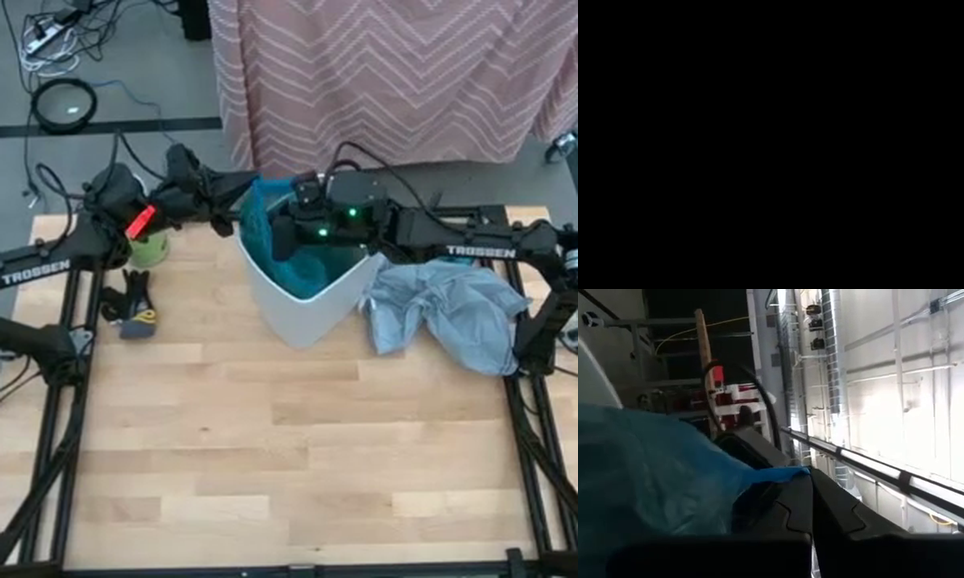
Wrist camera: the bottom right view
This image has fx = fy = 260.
Q: distance between point (727,403) and point (814,303)? (Unit: meters) Digits only.
=> 2.80
How far off is point (755,401) from whoever took this picture? (Unit: meters) Digits only.
=> 2.69
What's the range from the camera to point (959,312)? (Unit: meters) Digits only.
=> 2.21
Estimate the real-world distance between point (932,412) and point (916,415). (Unit: meters) Digits only.
=> 0.23
If I'm looking through this camera, how far away is point (932,412)? (Unit: meters) Digits only.
=> 2.60
Point (727,403) further away than point (849,418)?
=> No.
